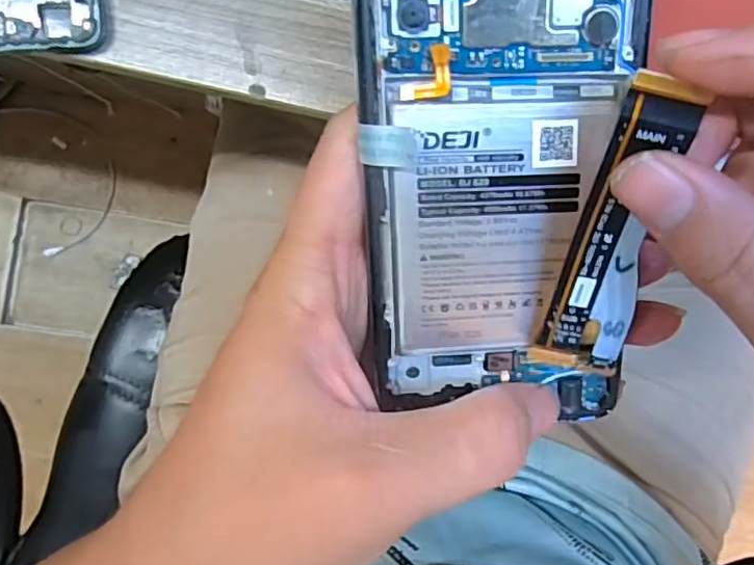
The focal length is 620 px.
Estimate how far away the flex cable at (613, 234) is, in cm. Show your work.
Edge pixels: (674, 78), (573, 363)
Real size ≈ 7.7 cm
Size in pixels = √((674 − 573)² + (363 − 78)²) = 302 px
Distance = focal length × real size ÷ size in pixels = 620 × 7.7 ÷ 302 = 15.8 cm
